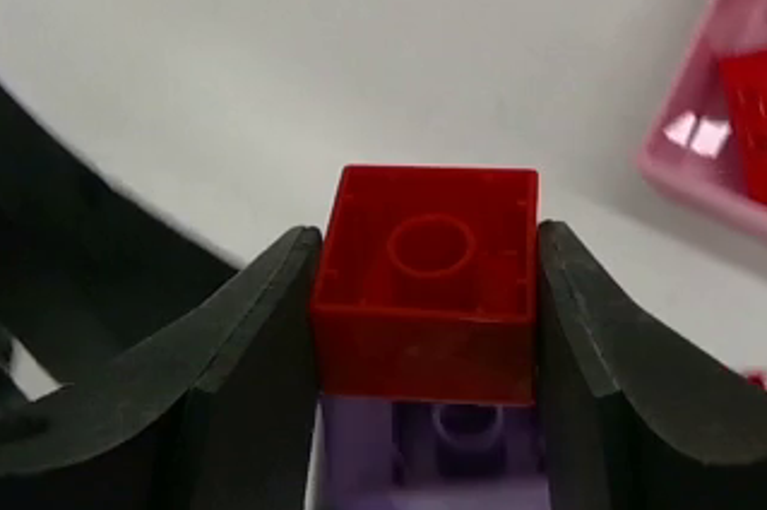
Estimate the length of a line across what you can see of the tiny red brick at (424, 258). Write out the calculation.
Physical span ≈ 3.6 cm
Edges: (421, 399), (426, 168)
Span in pixels = √((426 − 421)² + (399 − 168)²) = 231 px
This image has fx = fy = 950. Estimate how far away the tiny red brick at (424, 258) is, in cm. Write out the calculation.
Depth = focal length × physical span ÷ span in pixels = 950 × 3.6 ÷ 231 = 14.8 cm
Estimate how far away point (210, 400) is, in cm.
8.1
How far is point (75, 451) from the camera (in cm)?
6.6
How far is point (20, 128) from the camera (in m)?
0.15
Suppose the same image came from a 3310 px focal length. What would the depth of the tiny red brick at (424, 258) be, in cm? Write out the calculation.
Depth = focal length × physical span ÷ span in pixels = 3310 × 3.6 ÷ 231 = 51.6 cm
